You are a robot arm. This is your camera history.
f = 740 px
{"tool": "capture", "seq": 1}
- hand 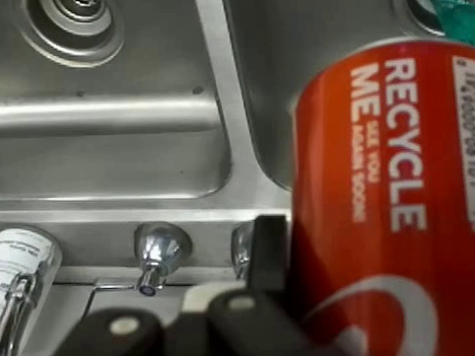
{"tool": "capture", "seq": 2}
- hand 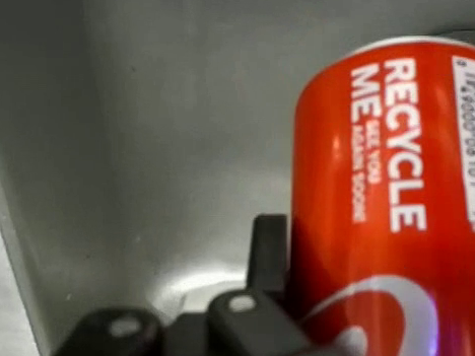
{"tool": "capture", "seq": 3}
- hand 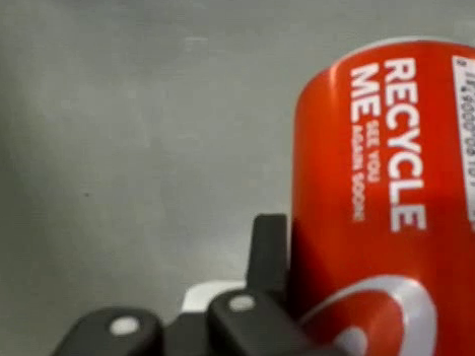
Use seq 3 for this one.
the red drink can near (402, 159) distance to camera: 5.6 inches
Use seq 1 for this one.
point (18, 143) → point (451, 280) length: 29.6 inches
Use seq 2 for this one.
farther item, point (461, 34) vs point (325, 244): point (461, 34)
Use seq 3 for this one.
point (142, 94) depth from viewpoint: 10.9 inches
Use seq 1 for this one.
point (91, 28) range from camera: 30.8 inches
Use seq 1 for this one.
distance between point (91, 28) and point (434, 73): 26.5 inches
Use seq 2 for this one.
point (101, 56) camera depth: 13.0 inches
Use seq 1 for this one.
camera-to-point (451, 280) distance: 5.1 inches
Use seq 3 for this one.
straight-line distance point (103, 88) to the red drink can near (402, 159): 6.2 inches
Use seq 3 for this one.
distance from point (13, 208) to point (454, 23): 6.6 inches
